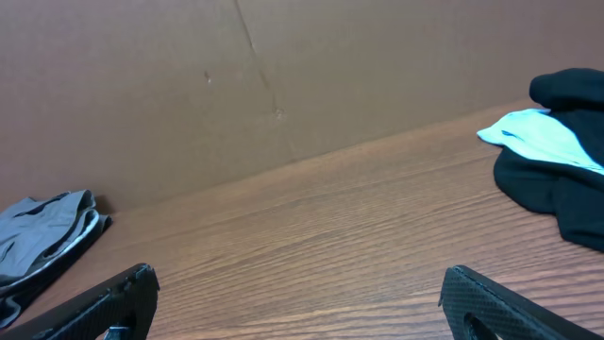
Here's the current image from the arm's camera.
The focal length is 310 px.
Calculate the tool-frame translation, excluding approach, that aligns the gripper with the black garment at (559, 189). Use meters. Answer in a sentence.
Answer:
To line the gripper up with the black garment at (559, 189) in its own frame, it should move 0.271m to the right and 0.080m down.
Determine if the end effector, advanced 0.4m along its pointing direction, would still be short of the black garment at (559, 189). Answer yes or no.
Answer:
No.
